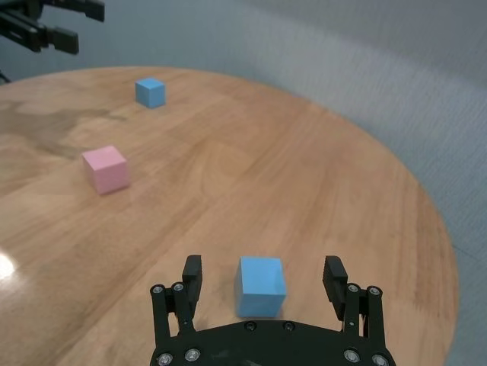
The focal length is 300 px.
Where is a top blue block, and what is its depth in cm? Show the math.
Position in the image: (262, 274)
Endpoints: (242, 276), (283, 276)
Size in pixels = 283 - 242 = 41 px
Actual size: about 2.9 cm
Depth = focal length * actual size / size in pixels = 300 * 2.9 / 41 = 21.2 cm
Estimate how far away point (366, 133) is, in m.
0.490
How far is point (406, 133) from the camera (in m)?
0.471
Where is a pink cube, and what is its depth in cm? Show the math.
Position in the image: (105, 165)
Endpoints: (101, 147), (112, 190)
Size in pixels = sqrt((112 - 101)^2 + (190 - 147)^2) = 44 px
Actual size: about 4.2 cm
Depth = focal length * actual size / size in pixels = 300 * 4.2 / 44 = 28.6 cm
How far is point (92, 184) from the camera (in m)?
0.285
